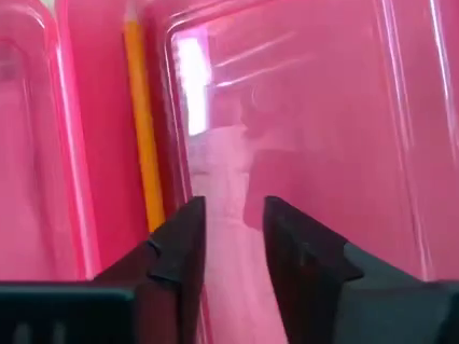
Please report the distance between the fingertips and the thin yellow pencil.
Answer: 0.093 m
